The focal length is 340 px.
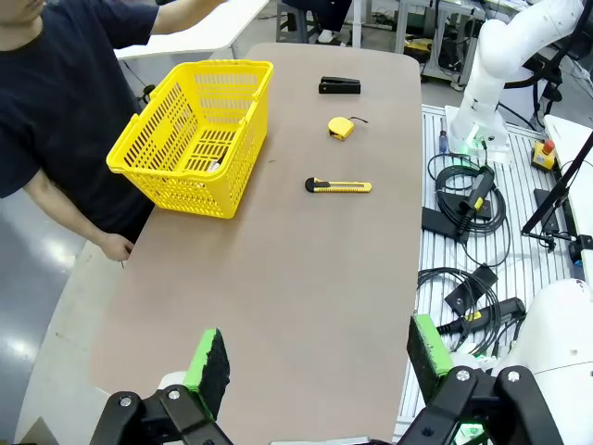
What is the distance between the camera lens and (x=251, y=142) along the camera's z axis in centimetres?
70.0

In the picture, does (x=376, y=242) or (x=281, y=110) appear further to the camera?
(x=281, y=110)

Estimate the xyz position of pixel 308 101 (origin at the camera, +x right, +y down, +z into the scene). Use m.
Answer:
(0.037, -0.344, 0.899)

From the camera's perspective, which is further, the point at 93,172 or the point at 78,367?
the point at 78,367

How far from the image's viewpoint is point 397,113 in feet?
2.795

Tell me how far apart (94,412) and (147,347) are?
1.173 meters

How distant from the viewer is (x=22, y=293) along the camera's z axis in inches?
64.21

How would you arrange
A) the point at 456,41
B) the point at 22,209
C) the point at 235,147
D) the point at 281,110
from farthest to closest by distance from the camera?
the point at 456,41 → the point at 22,209 → the point at 281,110 → the point at 235,147

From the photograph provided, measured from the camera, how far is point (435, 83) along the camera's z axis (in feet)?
7.525

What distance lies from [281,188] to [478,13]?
2.059 meters

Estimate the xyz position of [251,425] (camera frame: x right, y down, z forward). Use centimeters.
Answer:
(-7.2, 33.7, 48.8)

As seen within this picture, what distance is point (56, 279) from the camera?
1672 millimetres

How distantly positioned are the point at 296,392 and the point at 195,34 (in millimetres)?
1387

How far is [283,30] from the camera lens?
2.915 m

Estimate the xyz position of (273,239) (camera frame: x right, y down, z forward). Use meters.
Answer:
(-0.042, 0.031, 0.675)

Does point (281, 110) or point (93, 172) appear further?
point (281, 110)

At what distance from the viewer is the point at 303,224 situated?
688 millimetres

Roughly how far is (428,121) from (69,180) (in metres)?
1.096

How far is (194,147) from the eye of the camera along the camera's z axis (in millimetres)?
823

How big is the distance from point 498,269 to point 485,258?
0.044m

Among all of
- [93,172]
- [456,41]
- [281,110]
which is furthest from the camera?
[456,41]

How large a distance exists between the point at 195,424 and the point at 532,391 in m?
0.097

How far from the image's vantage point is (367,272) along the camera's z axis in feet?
2.043
